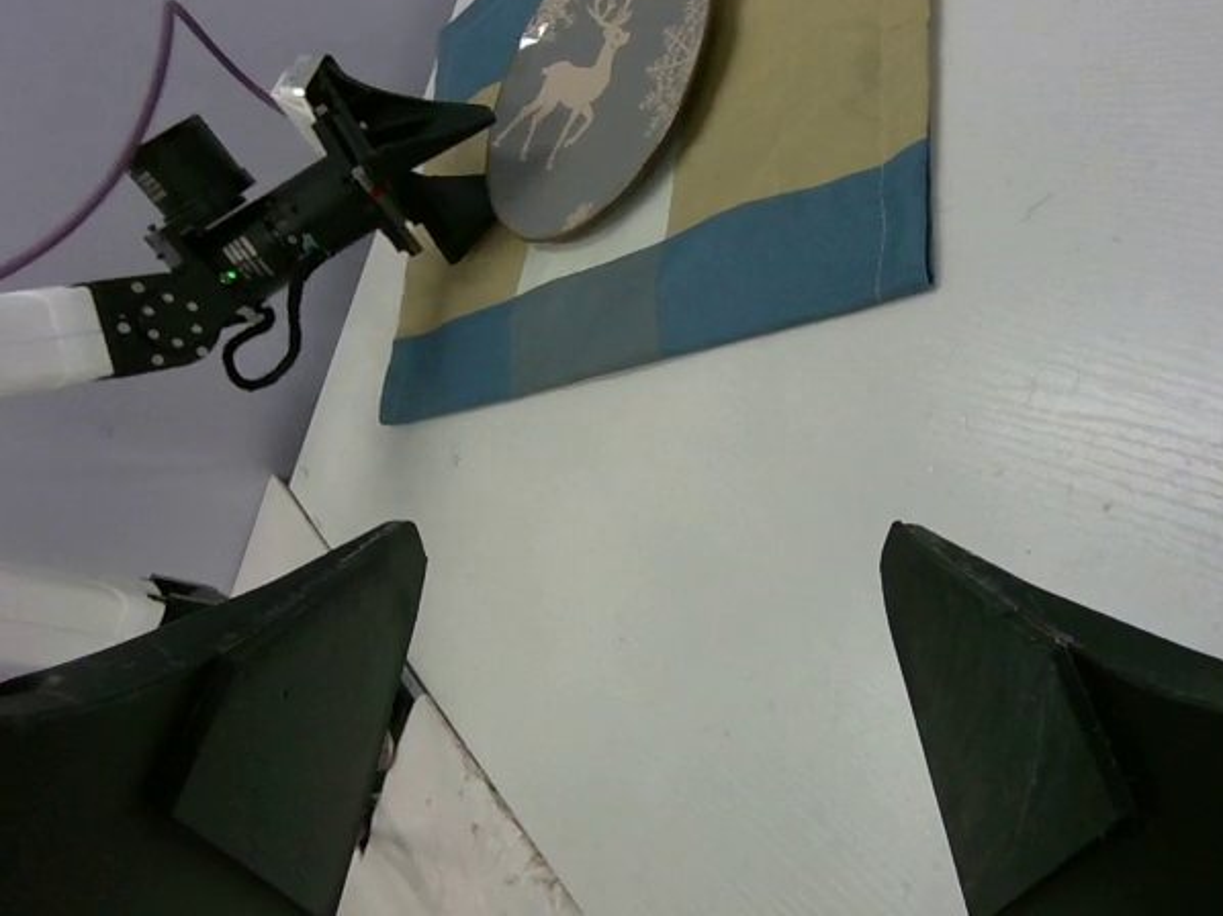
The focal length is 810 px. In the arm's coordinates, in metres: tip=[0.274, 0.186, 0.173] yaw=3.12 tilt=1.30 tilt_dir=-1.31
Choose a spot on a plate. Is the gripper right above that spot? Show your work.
Plate: at (604, 78)
Spot straight below the gripper: (1026, 604)
Offset right in the image ≈ -0.207 m
Offset up in the image ≈ 0.339 m
Image right, in the arm's axes = (cos(yaw), sin(yaw)) = (cos(3.12), sin(3.12)) = (-1.000, 0.022)
Image up, in the arm's axes = (-sin(yaw), cos(yaw)) = (-0.022, -1.000)
Move = offset right × image right + offset up × image up = -0.207 × (-1.000, 0.022) + 0.339 × (-0.022, -1.000) = (0.200, -0.344) m
Target = tip + move = (0.274, 0.186) + (0.200, -0.344) = (0.474, -0.158) m
Length of the move = √(0.200² + (-0.344)²) = 0.398 m
Lined up (within 0.02 m)? 0.398 ≥ 0.02, so no
